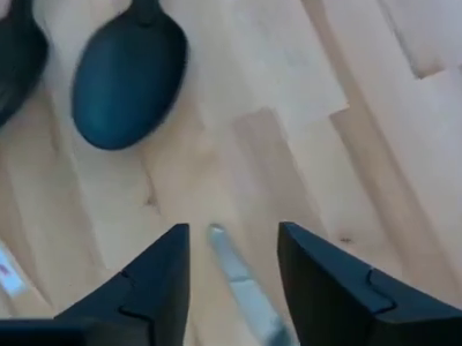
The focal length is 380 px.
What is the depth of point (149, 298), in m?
0.065
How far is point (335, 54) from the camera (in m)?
0.235
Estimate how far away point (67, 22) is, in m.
0.259
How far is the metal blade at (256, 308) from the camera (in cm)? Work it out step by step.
Physical size ~ 1.8 cm
Edge pixels: (243, 317), (270, 300)
Size in pixels = sqrt((270 - 243)**2 + (317 - 300)**2) = 32 px
Depth = focal length * physical size / size in pixels = 380 * 1.8 / 32 = 21.4 cm
